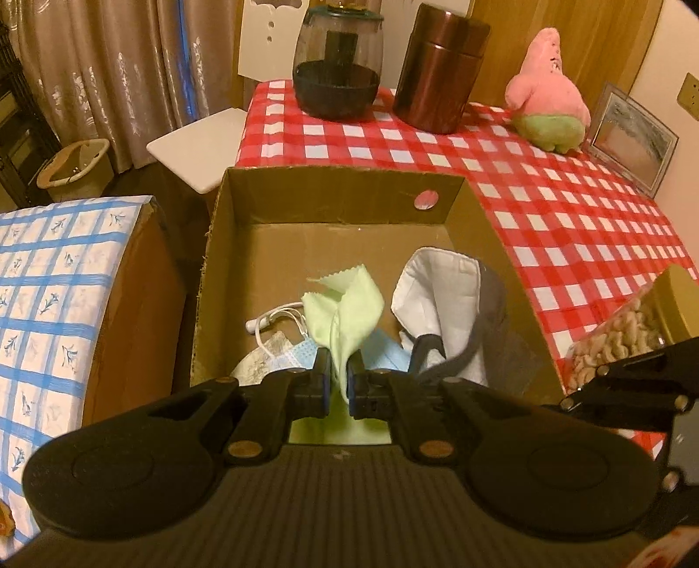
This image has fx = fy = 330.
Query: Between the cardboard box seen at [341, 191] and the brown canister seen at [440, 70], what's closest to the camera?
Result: the cardboard box
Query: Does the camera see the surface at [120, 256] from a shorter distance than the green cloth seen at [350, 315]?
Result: nope
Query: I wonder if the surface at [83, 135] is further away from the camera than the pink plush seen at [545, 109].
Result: yep
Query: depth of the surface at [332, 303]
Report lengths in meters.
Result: approx. 0.158 m
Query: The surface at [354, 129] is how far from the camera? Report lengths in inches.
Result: approx. 16.8 in
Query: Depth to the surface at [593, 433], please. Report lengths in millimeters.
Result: approx. 50 mm
